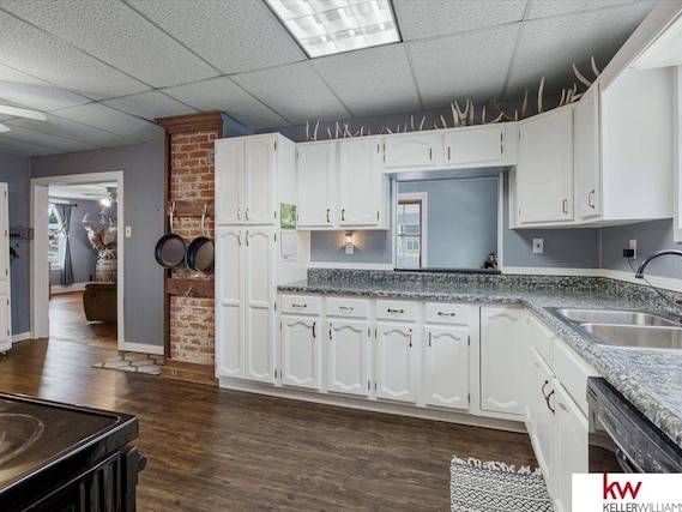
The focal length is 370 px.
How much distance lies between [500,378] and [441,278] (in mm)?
925

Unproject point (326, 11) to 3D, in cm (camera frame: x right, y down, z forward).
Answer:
(-8, -129, 194)

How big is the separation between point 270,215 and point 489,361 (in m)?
1.98

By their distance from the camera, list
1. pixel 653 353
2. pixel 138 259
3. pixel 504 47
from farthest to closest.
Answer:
pixel 138 259
pixel 504 47
pixel 653 353

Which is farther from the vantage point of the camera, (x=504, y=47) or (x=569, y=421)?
(x=504, y=47)

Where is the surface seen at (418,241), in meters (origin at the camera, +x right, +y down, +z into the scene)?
(0.68, -0.13, 3.24)

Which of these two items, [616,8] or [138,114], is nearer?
[616,8]

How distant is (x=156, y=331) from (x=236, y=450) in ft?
8.38

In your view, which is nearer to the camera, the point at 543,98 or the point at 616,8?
the point at 616,8

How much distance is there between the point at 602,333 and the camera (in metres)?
1.74

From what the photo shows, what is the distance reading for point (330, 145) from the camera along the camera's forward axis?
3155 mm

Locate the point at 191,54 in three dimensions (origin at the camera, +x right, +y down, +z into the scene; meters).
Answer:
(-0.95, -1.27, 2.32)

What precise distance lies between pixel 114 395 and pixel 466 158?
11.4 feet

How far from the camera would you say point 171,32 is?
2087mm

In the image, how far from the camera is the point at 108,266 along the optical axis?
9.18 m

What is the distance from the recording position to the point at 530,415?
2235 millimetres

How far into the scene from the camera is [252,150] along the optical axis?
3090 millimetres

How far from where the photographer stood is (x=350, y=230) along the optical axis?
11.0 feet

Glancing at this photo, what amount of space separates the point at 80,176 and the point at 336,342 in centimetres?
412

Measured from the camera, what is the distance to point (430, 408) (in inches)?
105

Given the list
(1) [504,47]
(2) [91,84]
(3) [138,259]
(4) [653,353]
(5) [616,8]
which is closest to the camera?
(4) [653,353]

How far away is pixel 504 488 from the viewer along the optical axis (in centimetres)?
193

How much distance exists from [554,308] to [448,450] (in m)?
1.07
